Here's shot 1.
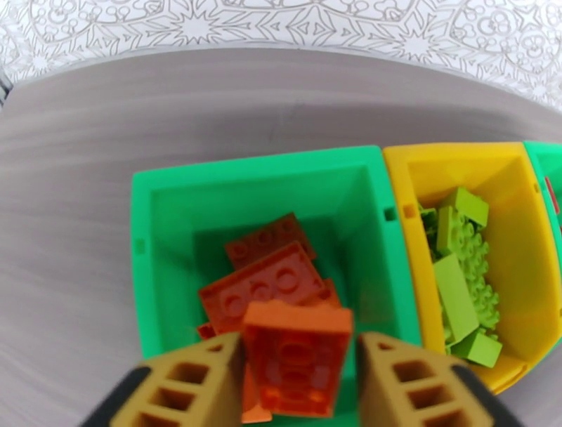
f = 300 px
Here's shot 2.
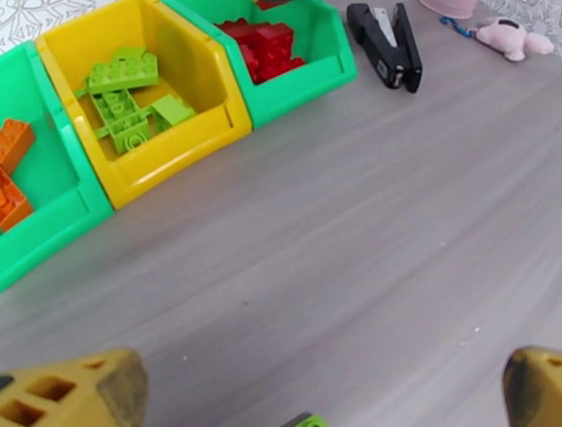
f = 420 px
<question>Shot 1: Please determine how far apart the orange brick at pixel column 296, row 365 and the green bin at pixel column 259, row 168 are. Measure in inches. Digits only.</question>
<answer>3.3</answer>
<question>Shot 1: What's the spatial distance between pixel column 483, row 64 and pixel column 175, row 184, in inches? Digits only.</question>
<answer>14.8</answer>
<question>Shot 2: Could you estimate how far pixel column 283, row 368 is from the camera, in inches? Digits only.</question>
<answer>9.4</answer>
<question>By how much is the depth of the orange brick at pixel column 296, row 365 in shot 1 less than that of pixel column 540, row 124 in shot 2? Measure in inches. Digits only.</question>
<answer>12.2</answer>
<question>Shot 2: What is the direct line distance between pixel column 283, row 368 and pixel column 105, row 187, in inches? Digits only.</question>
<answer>6.3</answer>
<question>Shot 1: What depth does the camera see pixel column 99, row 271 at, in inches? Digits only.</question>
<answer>7.0</answer>
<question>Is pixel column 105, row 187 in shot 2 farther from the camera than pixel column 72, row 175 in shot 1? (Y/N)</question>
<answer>Y.</answer>
